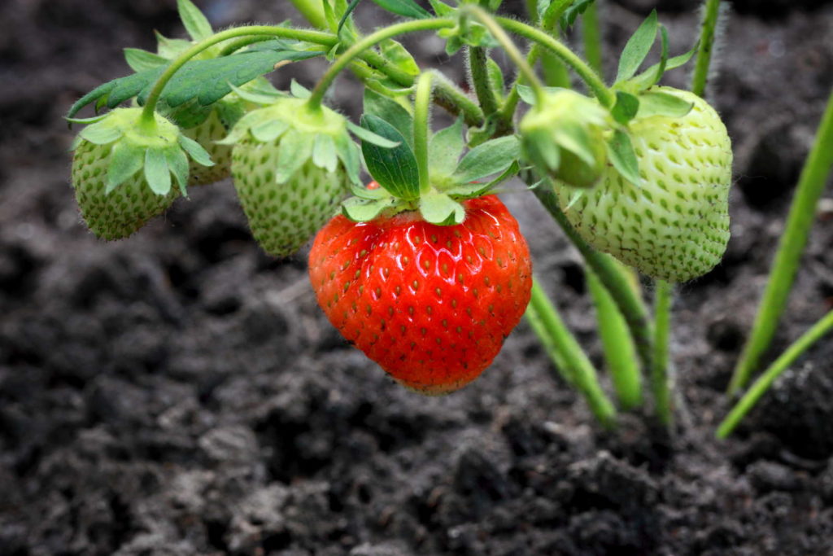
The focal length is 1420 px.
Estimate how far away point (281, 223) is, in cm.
23.2
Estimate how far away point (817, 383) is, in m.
0.324
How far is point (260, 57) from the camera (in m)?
0.240
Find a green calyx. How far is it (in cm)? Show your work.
Pixel: (143, 148)
Edges: (81, 130), (210, 165)
Apparent span = sqrt((210 - 81)**2 + (165 - 130)**2) = 134 px
Physical span ~ 2.2 cm
Distance = focal length * physical span / apparent span = 1420 * 2.2 / 134 = 23.3 cm
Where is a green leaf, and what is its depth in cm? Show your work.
Pixel: (390, 160)
Edges: (367, 114), (411, 199)
Apparent span = sqrt((411 - 367)**2 + (199 - 114)**2) = 96 px
Physical span ~ 1.6 cm
Distance = focal length * physical span / apparent span = 1420 * 1.6 / 96 = 23.7 cm
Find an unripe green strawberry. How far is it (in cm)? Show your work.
Pixel: (662, 197)
Edges: (621, 260), (717, 115)
Apparent span = sqrt((717 - 621)**2 + (260 - 115)**2) = 174 px
Physical span ~ 2.8 cm
Distance = focal length * physical span / apparent span = 1420 * 2.8 / 174 = 22.9 cm
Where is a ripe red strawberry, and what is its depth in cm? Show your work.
Pixel: (425, 290)
Edges: (313, 285), (528, 295)
Apparent span = sqrt((528 - 313)**2 + (295 - 285)**2) = 215 px
Physical span ~ 3.7 cm
Distance = focal length * physical span / apparent span = 1420 * 3.7 / 215 = 24.4 cm
